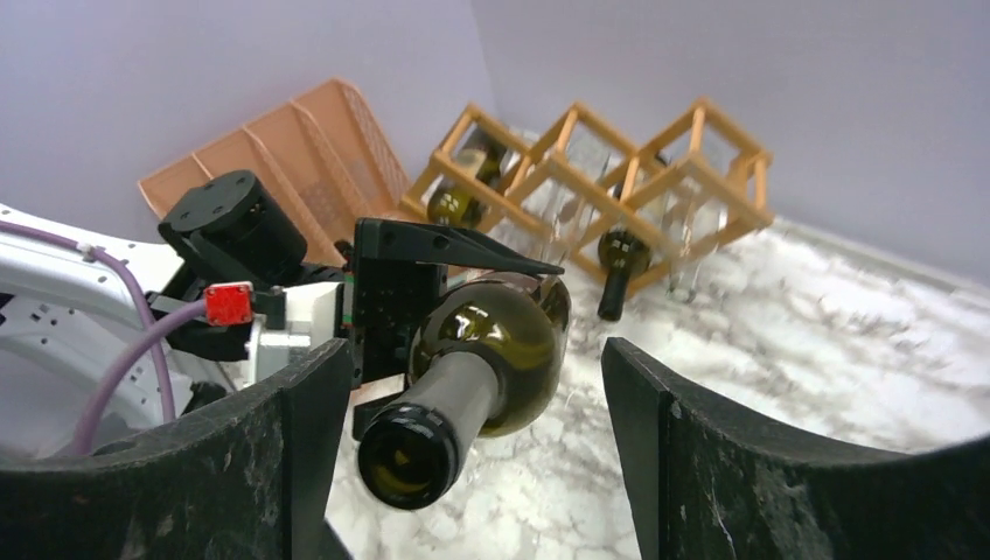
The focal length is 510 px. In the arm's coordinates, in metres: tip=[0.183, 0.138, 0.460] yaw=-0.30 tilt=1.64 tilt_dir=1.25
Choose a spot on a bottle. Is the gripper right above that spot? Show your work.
Bottle: at (486, 356)
Going straight down, the gripper lands: below the image
Error right in the image ≈ -0.009 m
Error up in the image ≈ 0.031 m
Image right, in the arm's axes = (cos(yaw), sin(yaw)) = (cos(-0.30), sin(-0.30)) = (0.955, -0.296)
Image up, in the arm's axes = (-sin(yaw), cos(yaw)) = (0.296, 0.955)
Move = error right * image right + error up * image up = -0.009 * (0.955, -0.296) + 0.031 * (0.296, 0.955) = (0.001, 0.032) m
Target = tip + move = (0.183, 0.138) + (0.001, 0.032) = (0.184, 0.170) m
Length of the move = sqrt(0.001^2 + 0.032^2) = 0.032 m
Lined up (within 0.02 m)? 0.032 >= 0.02, so no
